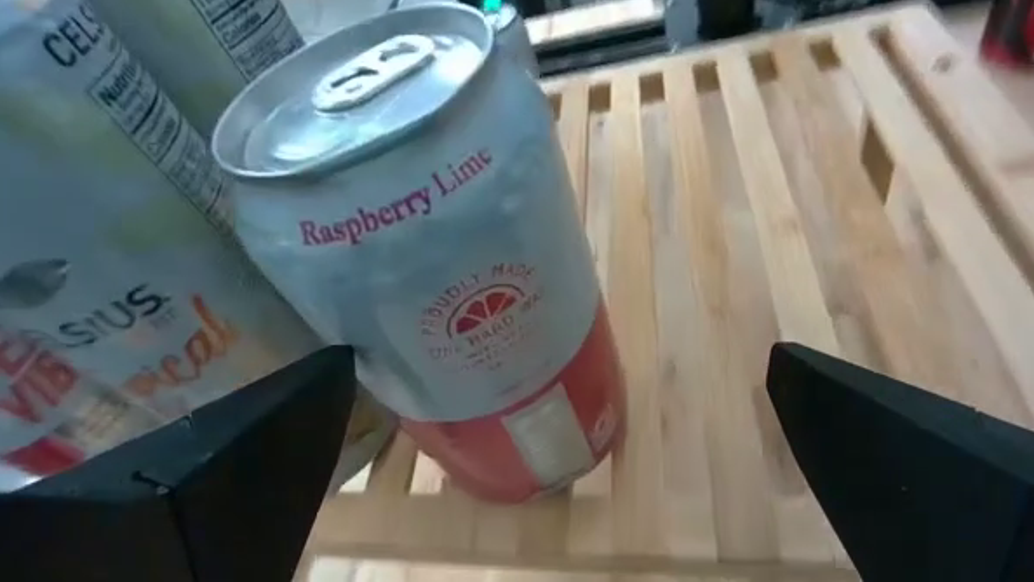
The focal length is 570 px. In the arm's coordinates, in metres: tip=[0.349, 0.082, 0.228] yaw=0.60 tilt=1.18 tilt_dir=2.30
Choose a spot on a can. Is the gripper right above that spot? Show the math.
Can: at (444, 251)
Where the gripper would land: (630, 515)
Gap right in the picture ~ -0.012 m
Gap up in the picture ~ 0.003 m
Picture right, in the arm's axes = (cos(yaw), sin(yaw)) = (cos(0.60), sin(0.60)) = (0.825, 0.565)
Picture up, in the arm's axes = (-sin(yaw), cos(yaw)) = (-0.565, 0.825)
Move = gap right * picture right + gap up * picture up = -0.012 * (0.825, 0.565) + 0.003 * (-0.565, 0.825) = (-0.012, -0.004) m
New position = tip + move = (0.349, 0.082) + (-0.012, -0.004) = (0.337, 0.078) m
Distance to move = sqrt((-0.012)**2 + (-0.004)**2) = 0.013 m
Lined up (within 0.02 m)? 0.013 < 0.02, so yes
